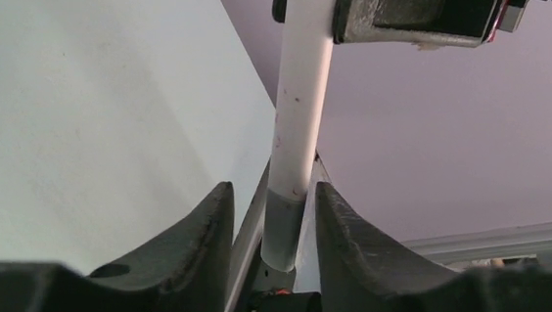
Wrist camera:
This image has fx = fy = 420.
Q: depth of the point at (480, 195)
Use inches.
A: 24.8
Q: Depth of the point at (173, 15) minus depth of the point at (296, 229), in inches?
A: 10.3
Q: From the point at (173, 15), how far is the point at (480, 195), in inches?
A: 19.9
Q: Distance of the point at (207, 128) from the lens, in inches?
A: 15.9
Q: Need the closer of the point at (539, 136) and the point at (362, 33) to the camera.
A: point at (362, 33)
Q: How much distance separates the camera from the point at (164, 190), in inches?
A: 13.0
Q: Taking depth into account, what's the distance between the point at (296, 229) and the point at (164, 190), in inches?
A: 8.7
Q: How far apart are the point at (362, 33) and the point at (207, 128) in real space, point to point, in inches?
A: 12.4
